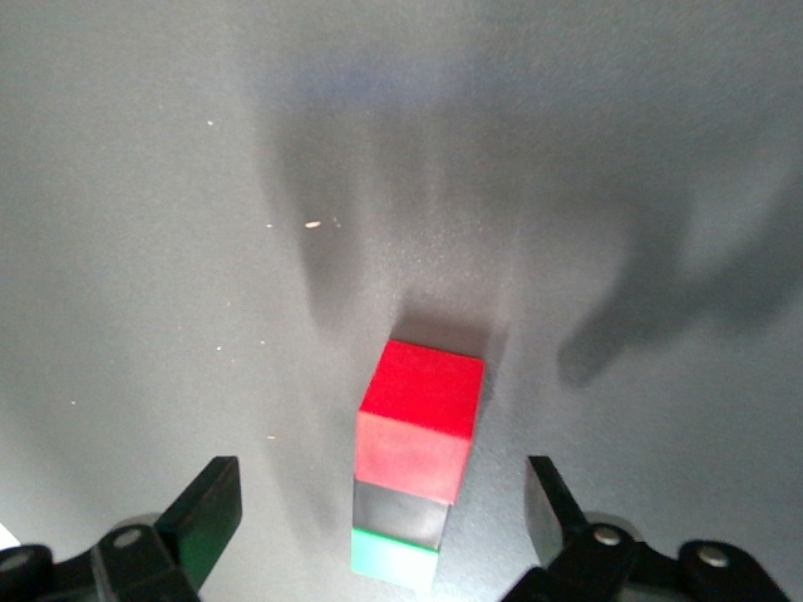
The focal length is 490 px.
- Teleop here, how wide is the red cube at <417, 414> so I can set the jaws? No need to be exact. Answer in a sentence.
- The width of the red cube at <417, 414> is 3 centimetres.
